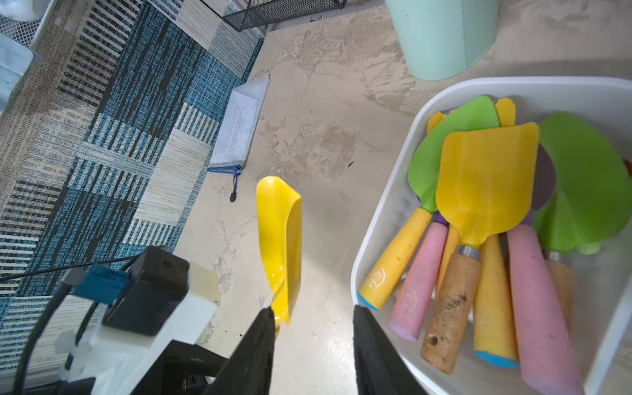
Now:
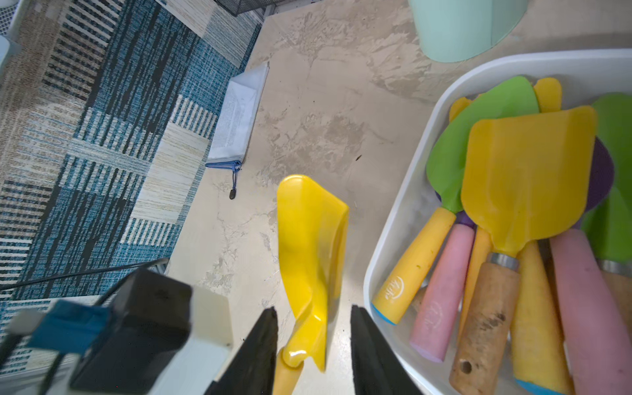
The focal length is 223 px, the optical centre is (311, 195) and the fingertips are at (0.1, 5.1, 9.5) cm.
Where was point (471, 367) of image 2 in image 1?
[437, 340]
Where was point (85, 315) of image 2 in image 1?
[112, 276]
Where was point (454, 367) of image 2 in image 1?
[424, 342]
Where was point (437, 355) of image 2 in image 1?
[411, 333]
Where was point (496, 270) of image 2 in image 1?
[461, 259]
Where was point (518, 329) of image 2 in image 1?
[478, 308]
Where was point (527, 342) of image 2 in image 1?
[485, 318]
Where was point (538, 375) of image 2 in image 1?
[491, 345]
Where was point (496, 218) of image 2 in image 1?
[464, 216]
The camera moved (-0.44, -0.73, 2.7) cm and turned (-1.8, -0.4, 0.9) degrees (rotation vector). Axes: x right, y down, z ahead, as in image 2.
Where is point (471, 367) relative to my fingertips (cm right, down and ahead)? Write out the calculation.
Same point in image 1: (437, 340)
Lens distortion: small
Without the rotation = (437, 340) rotated by (1.8, 0.4, -0.9) degrees = (439, 329)
Shift in y = 329 - 367 = -38 px
Pixels from centre = 329 - 195 = 134 px
Depth = (focal length × move down - pixels from centre × move ahead) / shift = (223 × (-0.73) - 134 × 2.7) / (-38) = (-162.79 - 361.8) / (-38) = -524.59 / (-38) = 13.8 cm
Right of the camera ≈ 10.0 cm
Down from the camera ≈ 10.0 cm
Offset = (right, down, depth) - fingertips = (10.0, 10.0, 13.8) - (0.1, 5.1, 9.5) = (9.9, 4.9, 4.3) cm
Between the fingers? no
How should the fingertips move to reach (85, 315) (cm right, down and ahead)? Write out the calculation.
Same point in image 1: (112, 276)
Lens distortion: small
Without the rotation = (112, 276) rotated by (1.8, 0.4, -0.9) degrees = (118, 271)
Shift in y = 271 - 315 = -44 px
Pixels from centre = 271 - 195 = 76 px
Depth = (focal length × move down - pixels from centre × move ahead) / shift = (223 × (-0.73) - 76 × 2.7) / (-44) = (-162.79 - 205.2) / (-44) = -367.99 / (-44) = 8.4 cm
Right of the camera ≈ -8.5 cm
Down from the camera ≈ 4.2 cm
Offset = (right, down, depth) - fingertips = (-8.5, 4.2, 8.4) - (0.1, 5.1, 9.5) = (-8.6, -0.9, -1.1) cm
Between the fingers? no
